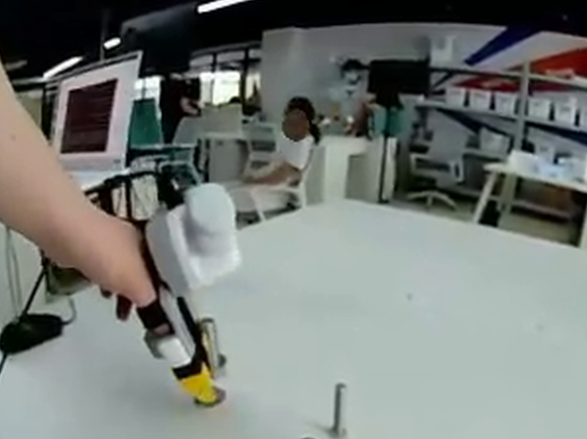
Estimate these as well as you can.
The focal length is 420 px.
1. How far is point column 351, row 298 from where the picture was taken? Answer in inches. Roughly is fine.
About 25 inches from the camera.
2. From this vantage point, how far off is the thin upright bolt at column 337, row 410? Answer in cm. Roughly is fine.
I'd estimate 34 centimeters.
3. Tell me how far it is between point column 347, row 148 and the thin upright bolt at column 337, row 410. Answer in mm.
They're about 3610 millimeters apart.
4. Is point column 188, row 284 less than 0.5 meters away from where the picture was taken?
yes
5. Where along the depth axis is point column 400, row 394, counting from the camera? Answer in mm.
It's about 399 millimeters away.
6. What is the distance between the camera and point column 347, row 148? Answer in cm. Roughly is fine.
That's 382 centimeters.
